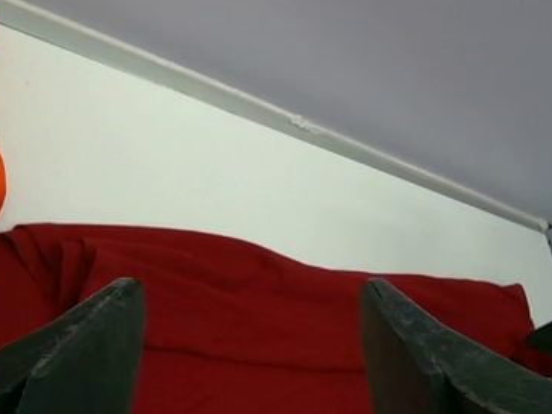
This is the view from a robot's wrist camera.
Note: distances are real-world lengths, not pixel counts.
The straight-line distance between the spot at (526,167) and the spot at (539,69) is 21.3 cm.
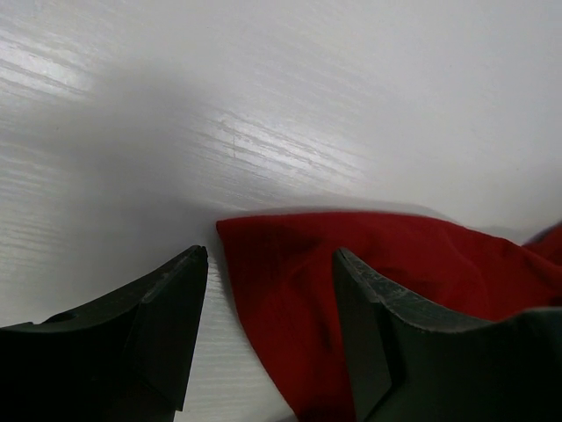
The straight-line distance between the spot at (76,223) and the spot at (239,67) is 8.9 cm.
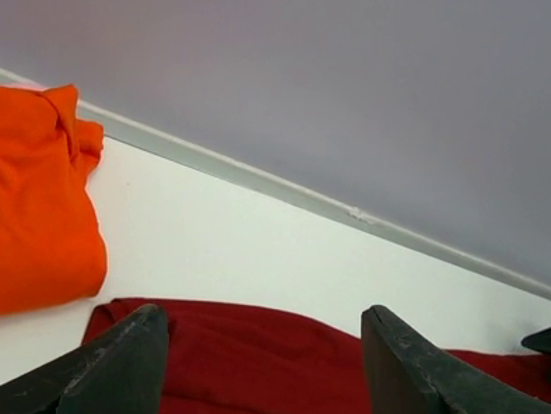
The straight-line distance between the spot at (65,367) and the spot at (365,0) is 45.0 cm.
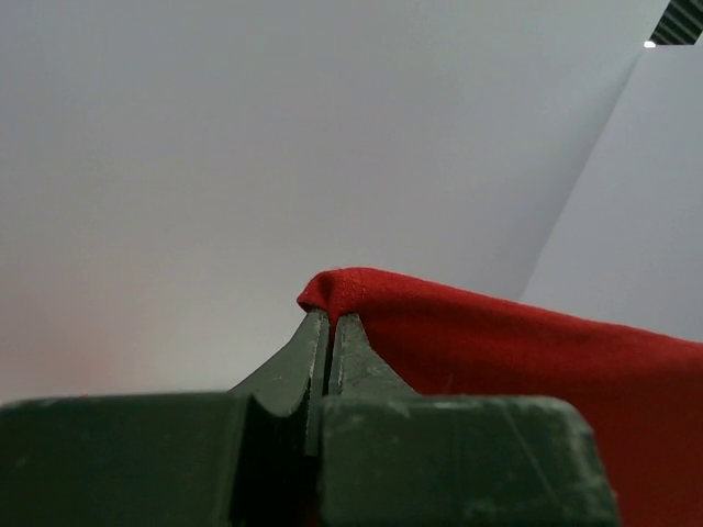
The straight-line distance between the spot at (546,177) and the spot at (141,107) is 77.6 cm.
